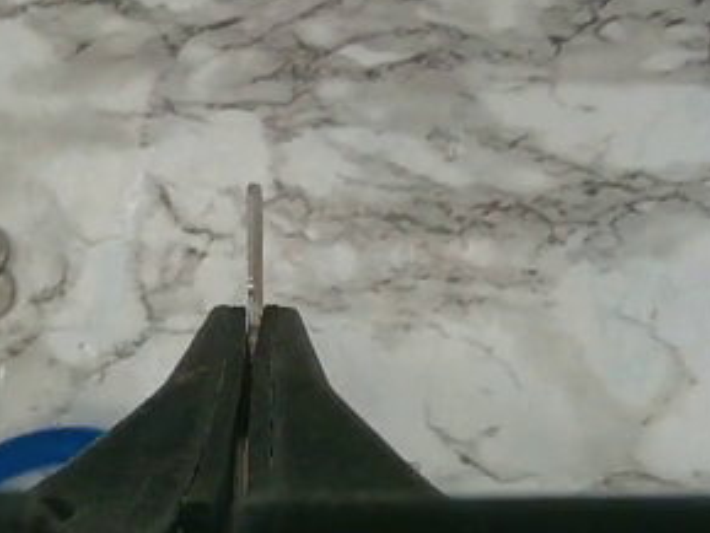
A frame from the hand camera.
Input: Where along the depth axis is the spot at pixel <195, 411>, counting from the camera, in centimeters?
Output: 10.1 centimeters
Input: Estimate the distance between the camera and the spot at pixel <283, 229>. [centimeters]
Output: 29.3 centimeters
Input: What's the camera's distance to the spot at pixel <111, 435>, in centimeters?
Output: 9.5 centimeters
